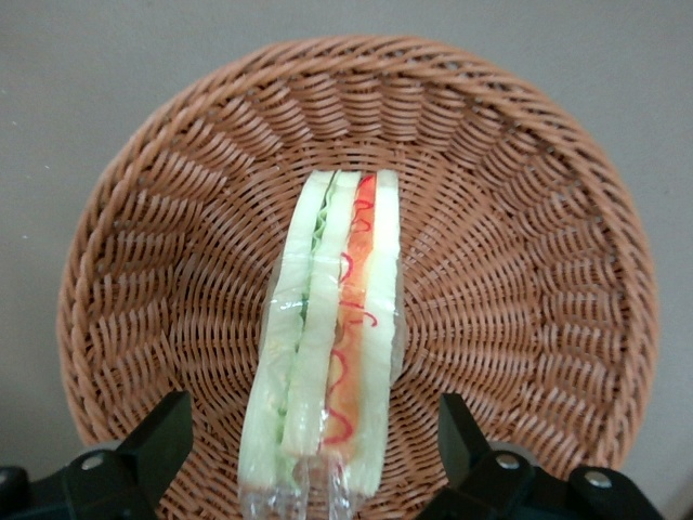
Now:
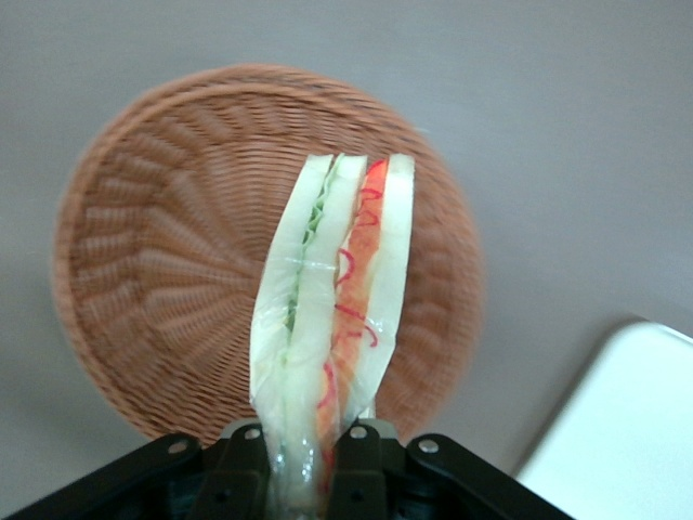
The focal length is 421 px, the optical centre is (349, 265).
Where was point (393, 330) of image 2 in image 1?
moved
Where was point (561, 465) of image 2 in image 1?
out of view
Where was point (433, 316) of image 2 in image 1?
[566, 408]
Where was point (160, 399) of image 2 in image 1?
hidden
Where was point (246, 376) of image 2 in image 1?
hidden
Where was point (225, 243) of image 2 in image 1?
hidden
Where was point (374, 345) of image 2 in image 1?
moved
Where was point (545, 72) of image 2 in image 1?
out of view
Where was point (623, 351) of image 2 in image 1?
out of view
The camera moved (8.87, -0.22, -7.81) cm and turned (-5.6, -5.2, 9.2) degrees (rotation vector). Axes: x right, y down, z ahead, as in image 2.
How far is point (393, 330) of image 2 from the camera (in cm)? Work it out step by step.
In image 1: it moved, so can't triangulate
Depth by eye ≈ 14.4 cm
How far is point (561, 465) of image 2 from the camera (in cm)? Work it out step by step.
In image 1: out of view, so can't triangulate
Depth by eye ≈ 36.5 cm
